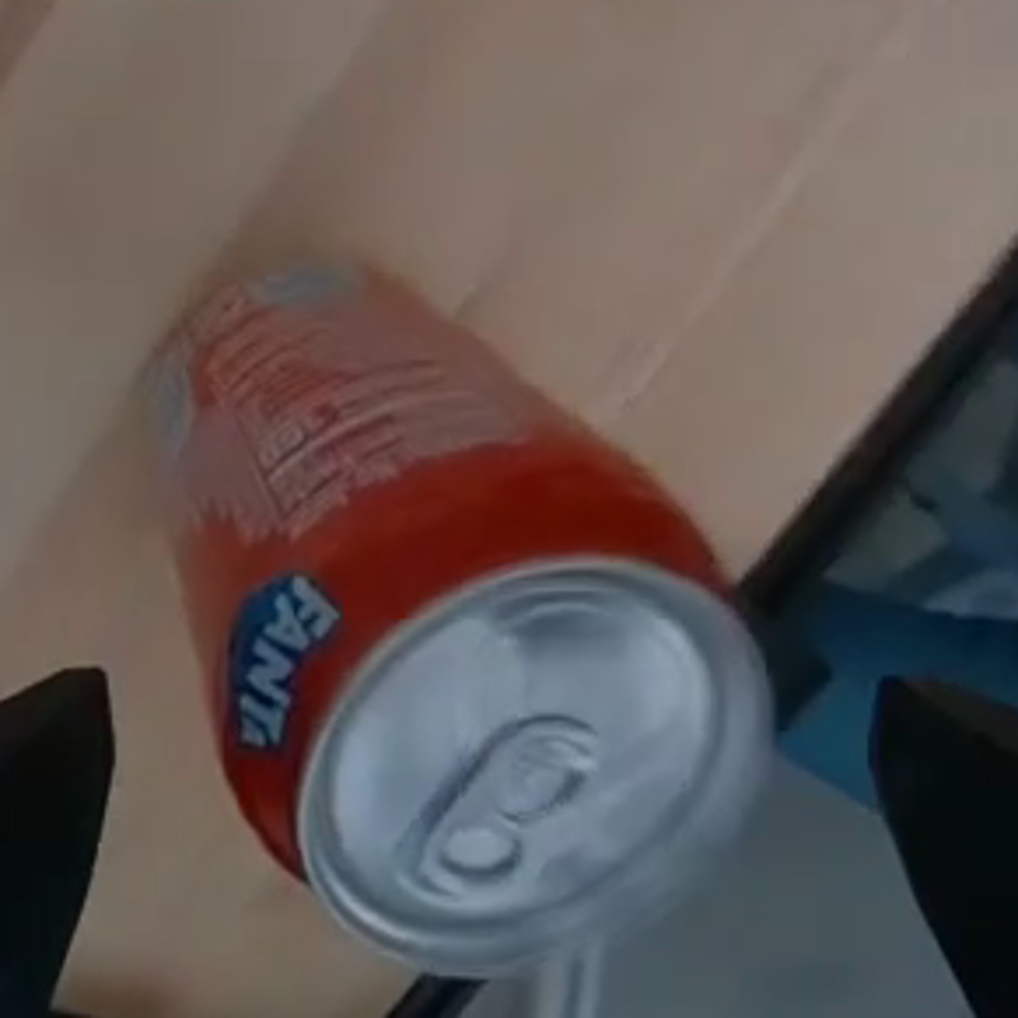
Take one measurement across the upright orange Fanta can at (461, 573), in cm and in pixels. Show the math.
Actual size ~ 6.0 cm
Edge pixels: (241, 809), (593, 434)
Apparent size = sqrt((593 - 241)**2 + (809 - 434)**2) = 514 px
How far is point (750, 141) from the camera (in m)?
0.240
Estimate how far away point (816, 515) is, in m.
0.287
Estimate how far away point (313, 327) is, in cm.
17.5
